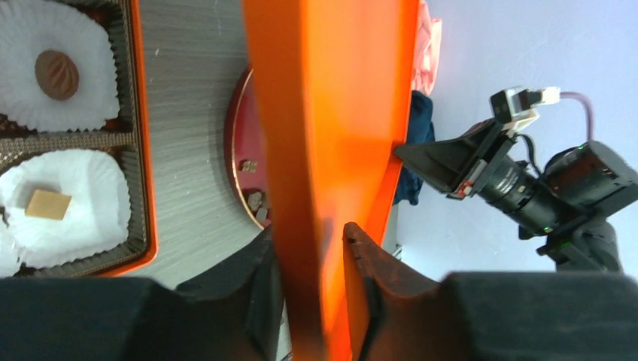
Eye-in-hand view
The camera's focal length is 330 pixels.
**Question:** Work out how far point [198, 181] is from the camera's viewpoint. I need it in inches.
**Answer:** 14.7 inches

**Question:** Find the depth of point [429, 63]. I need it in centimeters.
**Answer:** 74.6 centimeters

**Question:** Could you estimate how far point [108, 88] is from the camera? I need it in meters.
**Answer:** 0.265 meters

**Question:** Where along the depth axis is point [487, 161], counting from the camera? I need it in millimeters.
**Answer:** 374 millimeters

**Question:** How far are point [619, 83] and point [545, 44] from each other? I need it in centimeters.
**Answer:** 14.8 centimeters

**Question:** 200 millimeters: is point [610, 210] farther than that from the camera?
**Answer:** yes

